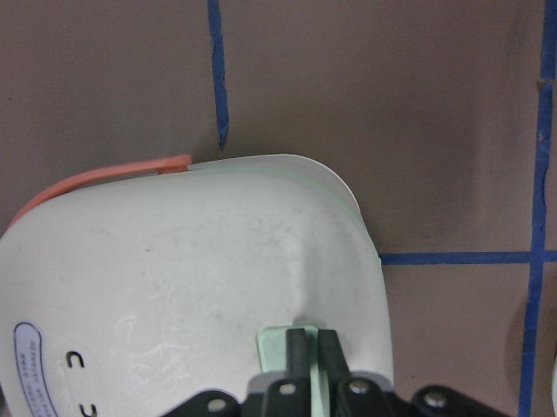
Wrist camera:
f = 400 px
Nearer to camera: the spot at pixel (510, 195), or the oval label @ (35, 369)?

the oval label @ (35, 369)

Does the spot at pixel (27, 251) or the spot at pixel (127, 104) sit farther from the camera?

the spot at pixel (127, 104)

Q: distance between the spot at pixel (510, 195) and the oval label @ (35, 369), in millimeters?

324 mm

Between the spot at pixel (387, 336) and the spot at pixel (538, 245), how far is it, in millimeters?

219 mm

